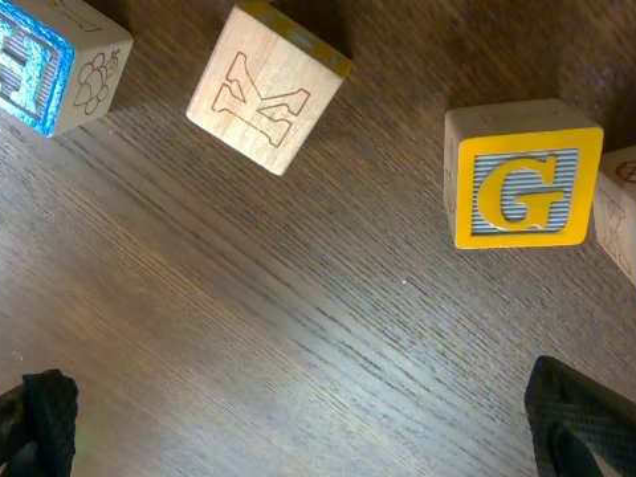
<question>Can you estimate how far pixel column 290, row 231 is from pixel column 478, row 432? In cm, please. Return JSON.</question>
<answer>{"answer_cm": 12.5}</answer>
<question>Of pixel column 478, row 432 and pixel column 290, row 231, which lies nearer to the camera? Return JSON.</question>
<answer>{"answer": "pixel column 290, row 231"}</answer>
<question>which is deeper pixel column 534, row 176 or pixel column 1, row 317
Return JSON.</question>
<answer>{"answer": "pixel column 1, row 317"}</answer>
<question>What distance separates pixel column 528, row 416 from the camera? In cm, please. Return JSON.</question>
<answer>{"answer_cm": 9.0}</answer>
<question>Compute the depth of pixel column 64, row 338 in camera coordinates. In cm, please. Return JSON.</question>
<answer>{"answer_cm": 20.5}</answer>
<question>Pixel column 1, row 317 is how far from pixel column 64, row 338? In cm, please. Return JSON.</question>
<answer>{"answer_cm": 3.5}</answer>
